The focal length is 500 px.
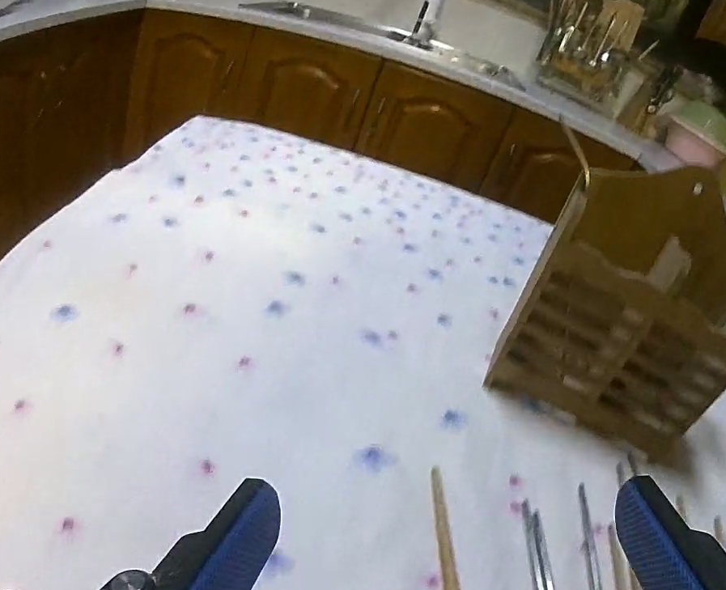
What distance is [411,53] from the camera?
1.138 meters

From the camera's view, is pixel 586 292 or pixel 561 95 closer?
pixel 586 292

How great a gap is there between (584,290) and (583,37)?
1.433 m

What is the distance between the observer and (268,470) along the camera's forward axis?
0.226 m

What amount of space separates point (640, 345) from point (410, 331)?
152 millimetres

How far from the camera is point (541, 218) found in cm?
130.9

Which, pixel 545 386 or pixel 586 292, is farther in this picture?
pixel 545 386

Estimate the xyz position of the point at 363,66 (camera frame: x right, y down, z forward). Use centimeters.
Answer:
(-1.5, -57.5, 117.1)

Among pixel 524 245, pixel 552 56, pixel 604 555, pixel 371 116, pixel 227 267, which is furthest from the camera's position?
pixel 552 56

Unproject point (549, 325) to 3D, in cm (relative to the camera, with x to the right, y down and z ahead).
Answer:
(10.9, 1.7, 28.1)

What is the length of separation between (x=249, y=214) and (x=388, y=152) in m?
0.947

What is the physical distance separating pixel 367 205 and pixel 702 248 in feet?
0.994

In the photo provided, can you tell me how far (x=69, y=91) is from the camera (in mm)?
1000

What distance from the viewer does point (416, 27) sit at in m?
1.463

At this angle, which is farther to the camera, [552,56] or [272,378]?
[552,56]

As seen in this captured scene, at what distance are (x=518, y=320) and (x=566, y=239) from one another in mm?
60

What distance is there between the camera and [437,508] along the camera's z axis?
0.231 m

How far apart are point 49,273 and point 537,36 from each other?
1.679 m

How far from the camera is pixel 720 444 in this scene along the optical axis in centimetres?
32.7

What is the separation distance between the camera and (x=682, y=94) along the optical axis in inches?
57.35

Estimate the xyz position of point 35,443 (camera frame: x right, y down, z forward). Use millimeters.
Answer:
(-161, 64, 195)

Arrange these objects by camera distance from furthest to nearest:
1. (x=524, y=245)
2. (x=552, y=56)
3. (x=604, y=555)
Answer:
(x=552, y=56)
(x=524, y=245)
(x=604, y=555)

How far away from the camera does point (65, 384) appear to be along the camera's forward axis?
227 millimetres
